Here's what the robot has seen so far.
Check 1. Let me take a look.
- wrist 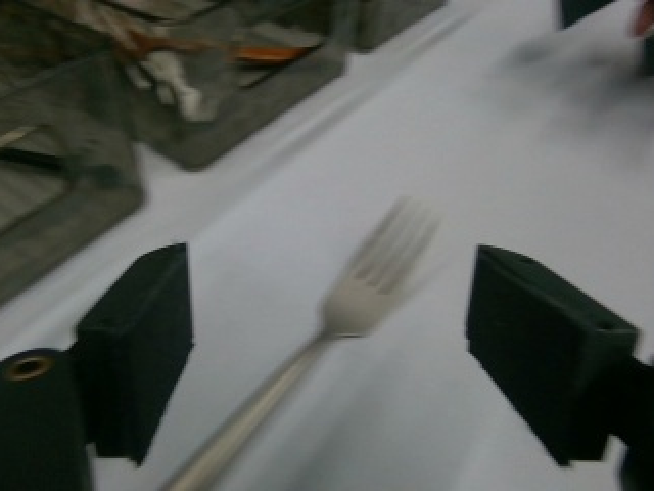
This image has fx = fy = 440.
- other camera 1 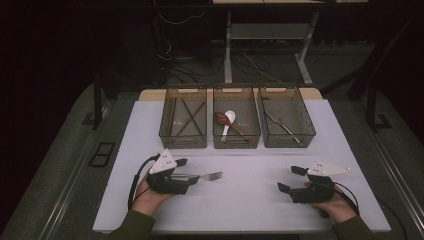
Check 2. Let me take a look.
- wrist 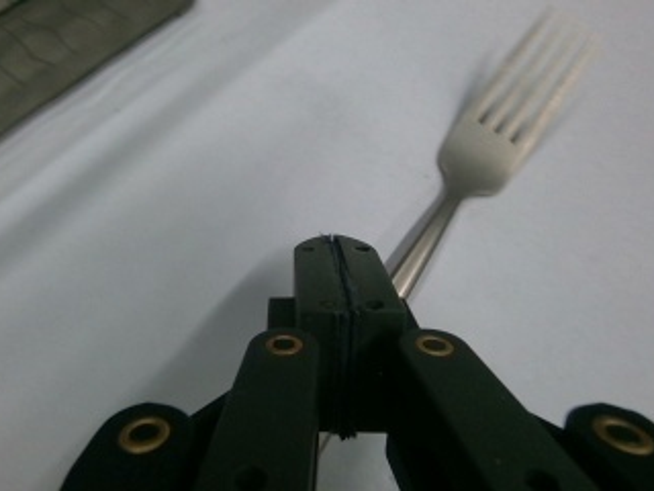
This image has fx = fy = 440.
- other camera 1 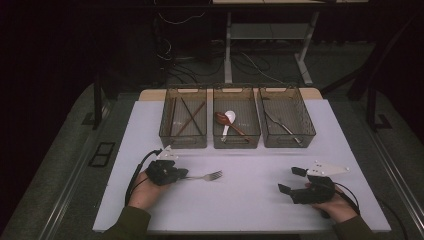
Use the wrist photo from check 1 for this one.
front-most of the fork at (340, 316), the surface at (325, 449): surface at (325, 449)
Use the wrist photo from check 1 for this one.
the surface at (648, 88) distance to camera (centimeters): 32.9
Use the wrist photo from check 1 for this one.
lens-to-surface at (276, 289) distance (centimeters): 18.3
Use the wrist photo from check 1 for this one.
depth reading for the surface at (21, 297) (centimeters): 16.6
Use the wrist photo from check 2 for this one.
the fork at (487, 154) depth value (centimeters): 14.5
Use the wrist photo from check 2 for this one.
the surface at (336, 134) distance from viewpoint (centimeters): 13.9
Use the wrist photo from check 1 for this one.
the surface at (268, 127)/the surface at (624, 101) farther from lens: surface at (624, 101)
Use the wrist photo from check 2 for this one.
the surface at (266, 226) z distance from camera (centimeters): 12.2
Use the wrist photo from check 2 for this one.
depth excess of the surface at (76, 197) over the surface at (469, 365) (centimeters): 4.9
